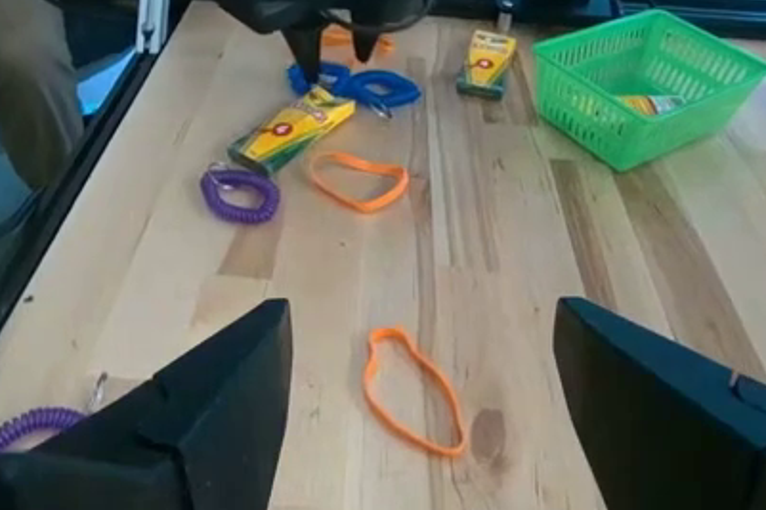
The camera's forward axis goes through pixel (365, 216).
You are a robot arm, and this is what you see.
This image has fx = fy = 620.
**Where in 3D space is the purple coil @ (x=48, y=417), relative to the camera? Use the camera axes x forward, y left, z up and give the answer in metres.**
0.281, 0.150, -0.093

